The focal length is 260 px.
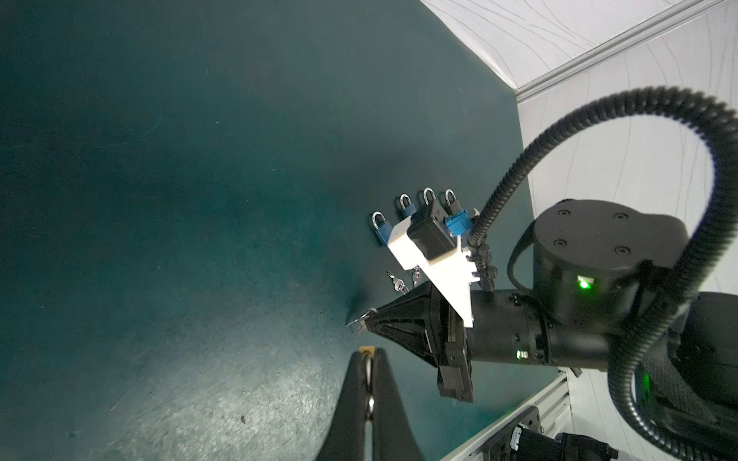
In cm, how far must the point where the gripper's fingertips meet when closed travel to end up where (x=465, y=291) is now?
13.8

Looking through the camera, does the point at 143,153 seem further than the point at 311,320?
No

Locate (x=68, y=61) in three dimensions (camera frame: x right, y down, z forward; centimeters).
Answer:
(-20.9, -10.5, 18.2)

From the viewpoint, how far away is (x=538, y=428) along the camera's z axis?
49.7 centimetres

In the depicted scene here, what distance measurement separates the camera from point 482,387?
423 millimetres

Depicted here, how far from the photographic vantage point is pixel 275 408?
229 mm

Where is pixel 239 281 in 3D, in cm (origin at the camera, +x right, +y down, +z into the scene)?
(-11.0, 4.9, 22.8)

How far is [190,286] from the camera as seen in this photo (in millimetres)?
205

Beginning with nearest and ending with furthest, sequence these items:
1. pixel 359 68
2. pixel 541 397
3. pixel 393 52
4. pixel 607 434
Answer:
pixel 359 68 < pixel 393 52 < pixel 541 397 < pixel 607 434

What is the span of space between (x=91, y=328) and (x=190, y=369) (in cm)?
6.7

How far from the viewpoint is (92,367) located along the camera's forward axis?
6.57 inches

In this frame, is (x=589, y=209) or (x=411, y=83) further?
(x=411, y=83)

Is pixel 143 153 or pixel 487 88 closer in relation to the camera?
pixel 143 153

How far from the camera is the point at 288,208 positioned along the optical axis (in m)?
0.267

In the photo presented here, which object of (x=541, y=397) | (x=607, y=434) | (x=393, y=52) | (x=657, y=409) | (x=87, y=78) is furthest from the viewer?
(x=607, y=434)

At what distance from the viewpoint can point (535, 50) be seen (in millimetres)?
642

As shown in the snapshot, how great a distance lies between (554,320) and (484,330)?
0.155ft

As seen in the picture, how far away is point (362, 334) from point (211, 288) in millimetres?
165

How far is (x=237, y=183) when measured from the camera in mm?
240

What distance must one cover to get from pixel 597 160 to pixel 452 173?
0.454 meters

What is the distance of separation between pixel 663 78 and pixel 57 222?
987 mm

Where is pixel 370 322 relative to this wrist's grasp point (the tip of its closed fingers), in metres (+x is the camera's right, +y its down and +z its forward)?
(0.007, 0.048, 0.175)

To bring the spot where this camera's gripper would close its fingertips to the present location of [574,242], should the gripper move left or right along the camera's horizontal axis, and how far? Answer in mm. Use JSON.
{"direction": "right", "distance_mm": 128}

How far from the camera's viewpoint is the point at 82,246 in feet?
0.565

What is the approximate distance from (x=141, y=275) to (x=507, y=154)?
28.28 inches

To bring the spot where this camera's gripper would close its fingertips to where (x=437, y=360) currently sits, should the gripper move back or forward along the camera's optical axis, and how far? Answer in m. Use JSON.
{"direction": "forward", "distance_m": 0.118}

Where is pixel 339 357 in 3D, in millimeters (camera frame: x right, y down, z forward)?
(-26, 135, 275)
